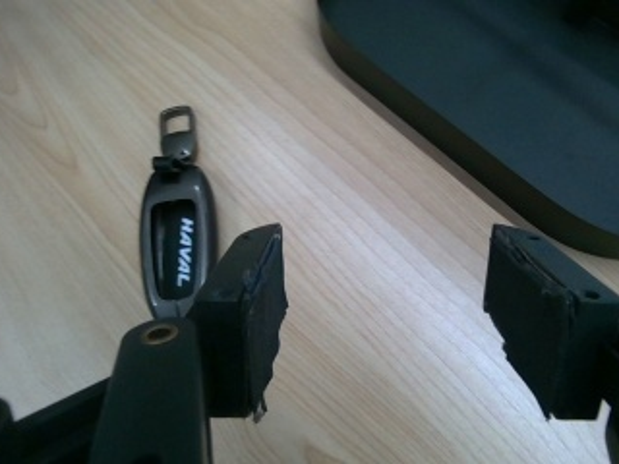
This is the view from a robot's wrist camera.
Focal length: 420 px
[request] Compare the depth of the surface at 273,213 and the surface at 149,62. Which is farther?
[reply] the surface at 149,62
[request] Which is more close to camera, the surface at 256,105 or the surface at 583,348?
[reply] the surface at 583,348
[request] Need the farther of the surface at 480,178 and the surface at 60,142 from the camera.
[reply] the surface at 60,142
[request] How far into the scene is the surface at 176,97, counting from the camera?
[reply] 282mm
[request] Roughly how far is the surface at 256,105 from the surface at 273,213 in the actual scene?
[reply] 77mm
